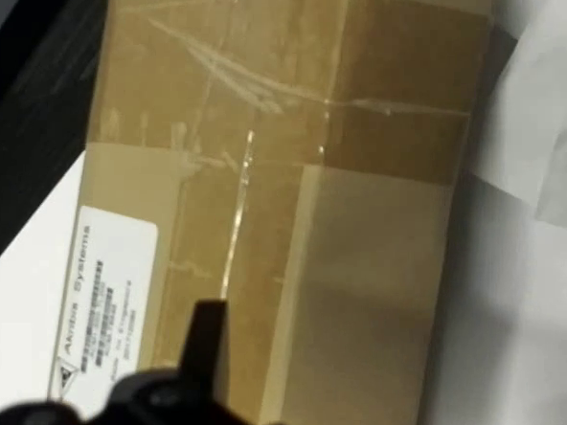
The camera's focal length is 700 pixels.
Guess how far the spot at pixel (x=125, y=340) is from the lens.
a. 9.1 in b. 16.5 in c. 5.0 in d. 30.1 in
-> a
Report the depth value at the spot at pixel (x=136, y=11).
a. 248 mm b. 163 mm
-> a
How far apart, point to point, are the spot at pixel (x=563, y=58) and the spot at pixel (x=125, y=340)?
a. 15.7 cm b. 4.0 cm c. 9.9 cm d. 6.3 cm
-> a
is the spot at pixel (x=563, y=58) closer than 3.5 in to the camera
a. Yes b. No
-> b
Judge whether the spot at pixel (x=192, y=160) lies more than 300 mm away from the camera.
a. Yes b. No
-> b
